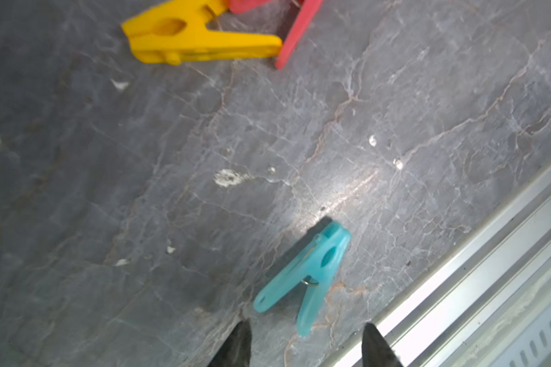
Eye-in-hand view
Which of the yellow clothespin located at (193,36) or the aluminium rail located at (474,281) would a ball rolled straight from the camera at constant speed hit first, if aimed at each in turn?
the yellow clothespin
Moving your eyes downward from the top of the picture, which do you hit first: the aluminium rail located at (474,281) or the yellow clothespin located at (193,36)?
the yellow clothespin
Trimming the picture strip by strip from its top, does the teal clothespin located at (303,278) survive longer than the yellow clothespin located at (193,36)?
yes
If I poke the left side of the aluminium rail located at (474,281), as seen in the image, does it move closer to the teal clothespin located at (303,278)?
no
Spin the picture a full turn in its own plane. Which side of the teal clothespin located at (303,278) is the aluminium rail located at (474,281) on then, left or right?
right
